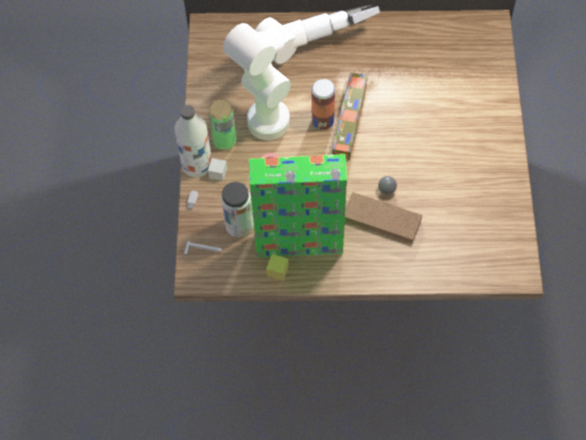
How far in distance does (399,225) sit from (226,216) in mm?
379

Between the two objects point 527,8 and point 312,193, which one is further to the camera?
point 527,8

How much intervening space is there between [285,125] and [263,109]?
8.1 centimetres

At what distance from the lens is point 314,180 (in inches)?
83.08

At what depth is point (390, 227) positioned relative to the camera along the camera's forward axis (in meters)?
2.39

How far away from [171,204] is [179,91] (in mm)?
403

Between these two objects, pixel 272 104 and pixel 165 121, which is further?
pixel 165 121

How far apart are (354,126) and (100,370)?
1.02 metres

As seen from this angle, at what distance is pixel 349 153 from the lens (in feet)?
8.12

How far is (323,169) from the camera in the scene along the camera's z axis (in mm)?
2122

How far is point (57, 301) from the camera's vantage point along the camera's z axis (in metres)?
3.06

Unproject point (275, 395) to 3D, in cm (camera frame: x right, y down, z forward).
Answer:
(-4.8, 46.7, 291.5)

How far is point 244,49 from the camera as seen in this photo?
2.22 meters

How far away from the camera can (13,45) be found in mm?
3486

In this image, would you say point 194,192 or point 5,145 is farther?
point 5,145

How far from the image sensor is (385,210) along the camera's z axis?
241.2cm

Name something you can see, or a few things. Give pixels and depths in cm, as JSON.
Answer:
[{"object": "block", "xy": [277, 267], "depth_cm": 233.2}, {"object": "jar", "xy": [237, 209], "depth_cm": 229.6}]

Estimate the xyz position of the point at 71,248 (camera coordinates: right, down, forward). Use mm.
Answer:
(-633, 83, 3135)
